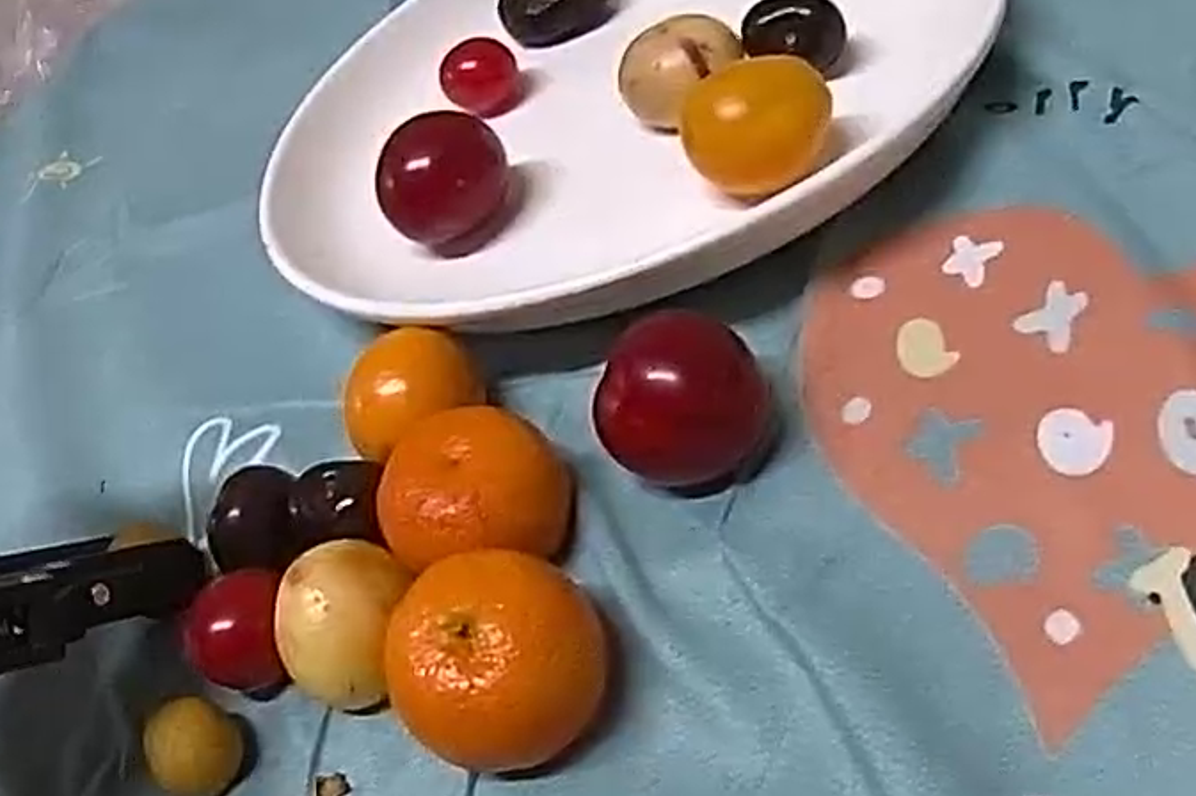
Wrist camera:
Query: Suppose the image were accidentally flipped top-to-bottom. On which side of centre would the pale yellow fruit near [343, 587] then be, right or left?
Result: Left
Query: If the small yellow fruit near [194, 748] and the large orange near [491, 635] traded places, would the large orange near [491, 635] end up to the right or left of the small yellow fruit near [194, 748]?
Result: Left
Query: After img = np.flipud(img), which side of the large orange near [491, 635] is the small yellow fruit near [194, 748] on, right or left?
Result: Left
